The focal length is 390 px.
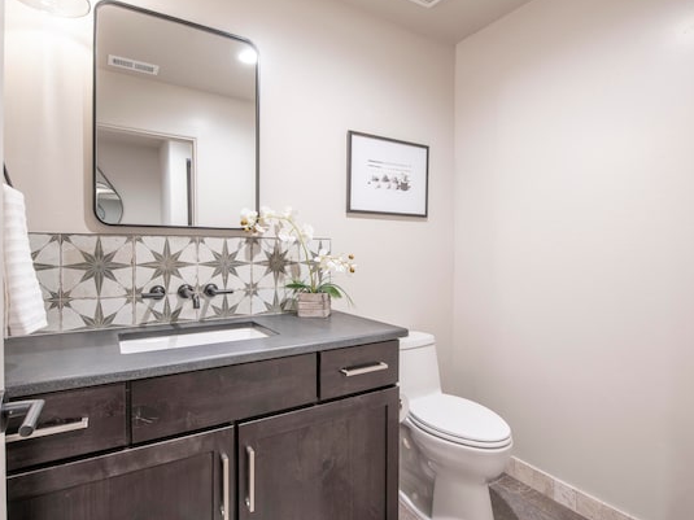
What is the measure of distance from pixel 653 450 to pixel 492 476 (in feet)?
2.18

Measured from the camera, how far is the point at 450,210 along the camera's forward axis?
2.41 m

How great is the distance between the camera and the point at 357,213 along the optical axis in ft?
6.64

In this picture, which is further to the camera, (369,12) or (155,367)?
(369,12)

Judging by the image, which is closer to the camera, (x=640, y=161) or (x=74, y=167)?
(x=74, y=167)

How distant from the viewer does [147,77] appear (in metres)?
1.46

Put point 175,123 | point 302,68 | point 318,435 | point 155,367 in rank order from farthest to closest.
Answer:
point 302,68 > point 175,123 > point 318,435 > point 155,367

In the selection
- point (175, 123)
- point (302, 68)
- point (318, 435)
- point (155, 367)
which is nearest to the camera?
point (155, 367)

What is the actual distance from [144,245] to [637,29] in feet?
7.12

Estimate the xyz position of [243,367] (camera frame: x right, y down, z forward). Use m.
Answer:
(-0.30, 0.31, 1.09)

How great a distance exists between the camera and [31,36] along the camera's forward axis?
4.15ft

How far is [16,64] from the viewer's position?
1243 millimetres

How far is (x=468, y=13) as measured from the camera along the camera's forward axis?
2.08 metres

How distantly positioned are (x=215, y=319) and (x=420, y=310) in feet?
3.89

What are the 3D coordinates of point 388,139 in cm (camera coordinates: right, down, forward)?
(22, -66, 211)

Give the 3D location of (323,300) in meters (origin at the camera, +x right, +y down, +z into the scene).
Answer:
(-0.10, 0.18, 1.68)

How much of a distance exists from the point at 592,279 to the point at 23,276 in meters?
2.10

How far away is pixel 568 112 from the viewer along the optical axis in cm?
186

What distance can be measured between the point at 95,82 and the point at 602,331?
7.50 feet

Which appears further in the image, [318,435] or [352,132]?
[352,132]

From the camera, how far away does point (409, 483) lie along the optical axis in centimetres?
194

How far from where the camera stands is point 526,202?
2.04 m

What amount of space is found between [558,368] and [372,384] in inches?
42.4
